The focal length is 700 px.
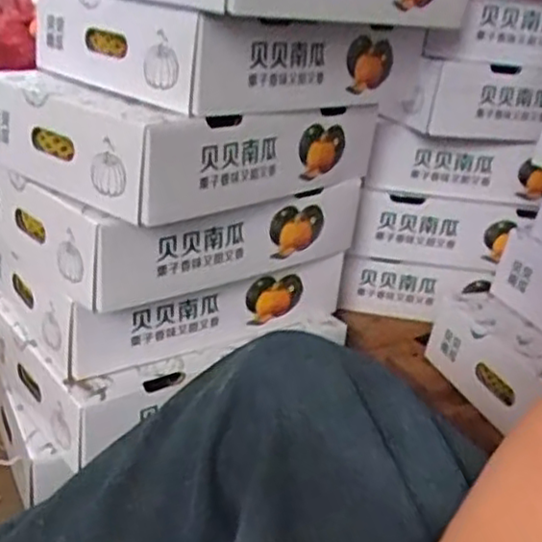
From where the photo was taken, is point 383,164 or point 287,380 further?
point 383,164

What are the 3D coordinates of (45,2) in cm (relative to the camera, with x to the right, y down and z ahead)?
(-23.0, -27.4, 72.0)

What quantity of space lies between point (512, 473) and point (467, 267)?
61.8cm

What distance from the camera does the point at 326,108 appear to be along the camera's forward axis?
0.72 m

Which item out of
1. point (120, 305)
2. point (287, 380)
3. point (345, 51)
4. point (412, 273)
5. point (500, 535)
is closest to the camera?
point (500, 535)

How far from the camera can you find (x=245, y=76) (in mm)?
628

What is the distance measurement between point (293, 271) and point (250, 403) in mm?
344

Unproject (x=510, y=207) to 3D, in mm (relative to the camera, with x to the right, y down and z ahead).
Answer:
(312, -83, 908)

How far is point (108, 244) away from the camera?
605 millimetres

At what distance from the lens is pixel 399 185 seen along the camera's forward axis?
897mm

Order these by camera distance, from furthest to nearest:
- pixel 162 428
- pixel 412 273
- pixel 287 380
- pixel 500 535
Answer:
pixel 412 273, pixel 162 428, pixel 287 380, pixel 500 535

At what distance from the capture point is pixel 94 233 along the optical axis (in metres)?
0.60

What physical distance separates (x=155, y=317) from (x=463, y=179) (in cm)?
44.9

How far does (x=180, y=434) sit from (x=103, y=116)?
285 mm

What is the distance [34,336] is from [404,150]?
490 millimetres

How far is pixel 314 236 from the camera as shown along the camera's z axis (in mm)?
781

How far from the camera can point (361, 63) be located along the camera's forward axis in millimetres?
742

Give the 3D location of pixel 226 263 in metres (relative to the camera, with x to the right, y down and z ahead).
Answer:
(-0.046, -0.007, 0.709)

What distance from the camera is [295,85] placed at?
67.7 centimetres

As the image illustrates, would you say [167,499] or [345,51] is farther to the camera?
[345,51]

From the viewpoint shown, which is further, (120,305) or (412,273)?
(412,273)

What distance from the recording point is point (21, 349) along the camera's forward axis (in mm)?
754

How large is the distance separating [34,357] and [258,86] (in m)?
0.36
